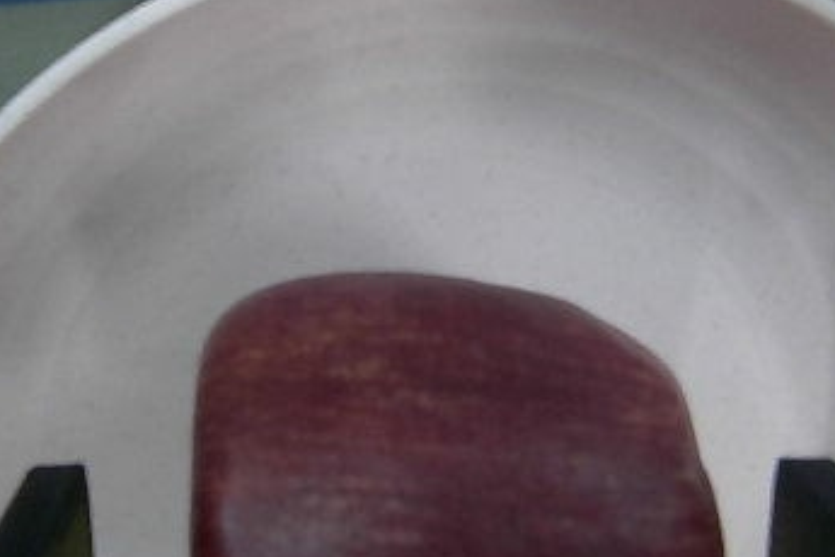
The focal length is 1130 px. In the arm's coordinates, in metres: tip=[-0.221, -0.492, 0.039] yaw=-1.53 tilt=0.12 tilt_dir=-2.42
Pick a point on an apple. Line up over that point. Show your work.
Apple: pixel (458, 550)
Where the gripper would land: (427, 493)
Offset right in the picture ≈ -0.001 m
Offset up in the picture ≈ 0.013 m (measured in the arm's xy plane; from this camera angle, the point appears below the landing spot)
Picture right, in the arm's axes = (cos(yaw), sin(yaw)) = (cos(-1.53), sin(-1.53)) = (0.041, -0.999)
Picture up, in the arm's axes = (-sin(yaw), cos(yaw)) = (0.999, 0.041)
Move = offset right × picture right + offset up × picture up = -0.001 × (0.041, -0.999) + 0.013 × (0.999, 0.041) = (0.013, 0.002) m
New position = tip + move = (-0.221, -0.492) + (0.013, 0.002) = (-0.208, -0.490) m
Distance to move = √(0.013² + 0.002²) = 0.013 m
Lined up already (within 0.02 m)? 0.013 < 0.02, so yes
